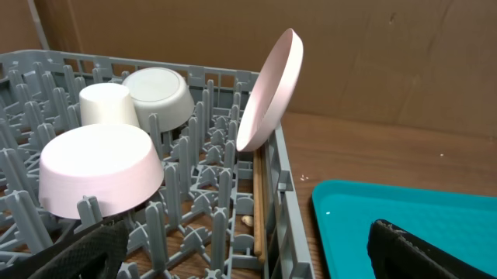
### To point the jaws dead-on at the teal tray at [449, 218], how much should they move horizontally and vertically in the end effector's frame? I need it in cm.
27.5 to the right / 17.5 down

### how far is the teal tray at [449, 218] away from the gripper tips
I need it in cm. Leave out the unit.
37.7

